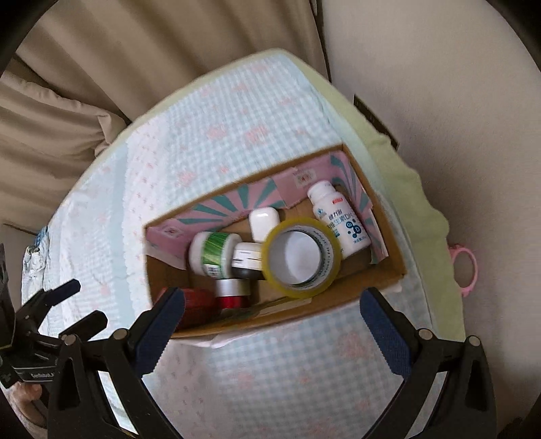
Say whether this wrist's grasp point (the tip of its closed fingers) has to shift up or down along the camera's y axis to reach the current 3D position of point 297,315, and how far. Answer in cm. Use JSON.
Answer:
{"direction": "down", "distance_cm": 4.5}

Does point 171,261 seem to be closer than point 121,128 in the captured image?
Yes

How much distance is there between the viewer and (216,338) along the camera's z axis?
0.693 ft

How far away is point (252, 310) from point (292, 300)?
0.193ft

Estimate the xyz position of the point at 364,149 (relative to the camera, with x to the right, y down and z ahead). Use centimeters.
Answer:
(15.8, -13.7, 30.4)

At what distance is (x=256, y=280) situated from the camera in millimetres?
305

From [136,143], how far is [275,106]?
446 millimetres

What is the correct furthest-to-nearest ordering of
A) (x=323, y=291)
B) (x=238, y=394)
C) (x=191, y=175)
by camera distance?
(x=191, y=175) → (x=238, y=394) → (x=323, y=291)

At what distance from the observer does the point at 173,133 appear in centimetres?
46.1

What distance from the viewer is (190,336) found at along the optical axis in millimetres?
216

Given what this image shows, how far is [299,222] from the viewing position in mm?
251

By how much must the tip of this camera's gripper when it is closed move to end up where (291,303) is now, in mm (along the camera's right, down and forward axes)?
(24, 49, 105)

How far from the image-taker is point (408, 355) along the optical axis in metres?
0.054

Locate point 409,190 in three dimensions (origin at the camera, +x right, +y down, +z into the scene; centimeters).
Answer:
(23.3, -6.8, 28.7)

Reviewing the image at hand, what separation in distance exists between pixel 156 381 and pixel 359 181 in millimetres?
515

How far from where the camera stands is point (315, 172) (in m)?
0.256

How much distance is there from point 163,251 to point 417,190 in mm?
433

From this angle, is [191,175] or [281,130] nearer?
[281,130]

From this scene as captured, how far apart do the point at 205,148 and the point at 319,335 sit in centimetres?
41.3

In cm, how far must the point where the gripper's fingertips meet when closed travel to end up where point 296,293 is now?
11.1

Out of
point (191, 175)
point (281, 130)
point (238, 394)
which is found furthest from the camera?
point (191, 175)

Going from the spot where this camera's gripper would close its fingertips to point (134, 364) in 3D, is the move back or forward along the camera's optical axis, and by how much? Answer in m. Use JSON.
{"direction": "back", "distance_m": 0.076}

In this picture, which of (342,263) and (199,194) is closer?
(342,263)

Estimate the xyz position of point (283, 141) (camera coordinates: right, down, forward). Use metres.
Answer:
(0.023, -0.163, 0.354)

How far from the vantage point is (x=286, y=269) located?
0.842 feet

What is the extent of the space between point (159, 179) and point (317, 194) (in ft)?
1.217

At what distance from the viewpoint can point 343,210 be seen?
0.250 metres
